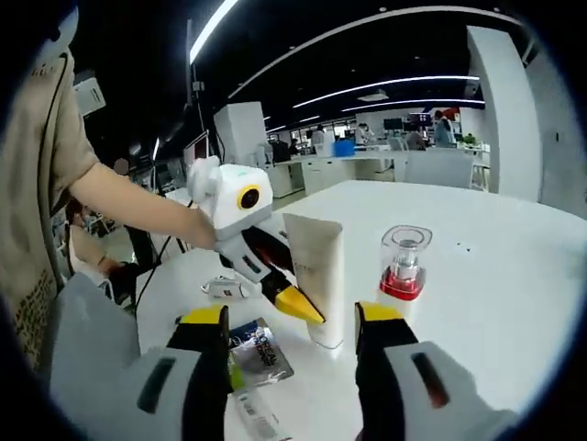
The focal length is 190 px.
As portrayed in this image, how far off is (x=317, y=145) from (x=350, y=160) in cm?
76.0

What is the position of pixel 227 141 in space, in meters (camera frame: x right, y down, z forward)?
(-1.609, -1.936, 4.349)

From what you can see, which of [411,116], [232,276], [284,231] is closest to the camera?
[284,231]

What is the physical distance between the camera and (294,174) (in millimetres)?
3949

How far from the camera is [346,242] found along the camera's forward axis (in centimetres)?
46.7

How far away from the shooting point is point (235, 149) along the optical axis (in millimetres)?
4229

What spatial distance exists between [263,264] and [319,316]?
0.076 m

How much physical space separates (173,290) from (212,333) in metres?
0.417

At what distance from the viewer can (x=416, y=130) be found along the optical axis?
11.626 ft

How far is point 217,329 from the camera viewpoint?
7.5 cm

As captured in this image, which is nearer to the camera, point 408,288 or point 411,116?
point 408,288

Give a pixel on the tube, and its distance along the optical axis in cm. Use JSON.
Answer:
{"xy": [319, 277], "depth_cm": 14.9}

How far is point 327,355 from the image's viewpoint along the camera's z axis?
20.0cm

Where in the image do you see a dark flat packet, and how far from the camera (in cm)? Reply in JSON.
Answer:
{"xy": [260, 351], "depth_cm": 21.8}

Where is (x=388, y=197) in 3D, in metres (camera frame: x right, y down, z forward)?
(0.392, -0.088, 0.711)

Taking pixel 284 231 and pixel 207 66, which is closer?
pixel 284 231

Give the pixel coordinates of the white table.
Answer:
[495, 276]

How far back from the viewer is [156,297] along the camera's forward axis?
0.361m

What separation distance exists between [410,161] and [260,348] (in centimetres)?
116.6

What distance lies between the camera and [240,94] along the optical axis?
3856 millimetres
